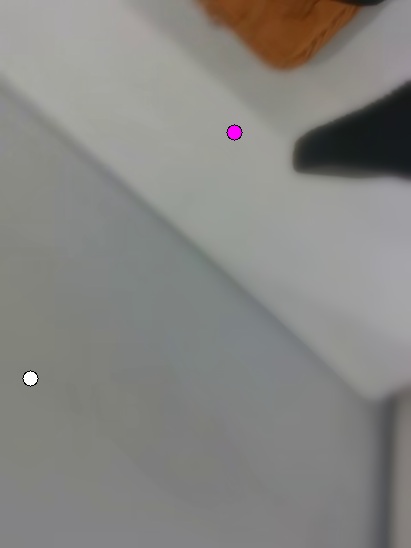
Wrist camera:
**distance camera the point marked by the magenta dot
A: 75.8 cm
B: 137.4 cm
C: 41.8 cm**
A: 75.8 cm

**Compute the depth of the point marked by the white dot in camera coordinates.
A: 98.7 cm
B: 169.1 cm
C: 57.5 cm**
C: 57.5 cm

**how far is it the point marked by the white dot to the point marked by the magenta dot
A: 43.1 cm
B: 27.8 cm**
A: 43.1 cm

